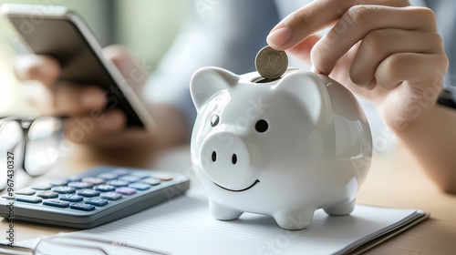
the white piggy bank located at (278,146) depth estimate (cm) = 53.2
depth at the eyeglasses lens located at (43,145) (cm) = 78.4
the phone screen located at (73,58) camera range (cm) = 76.0
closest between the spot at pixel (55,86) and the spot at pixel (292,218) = spot at pixel (292,218)
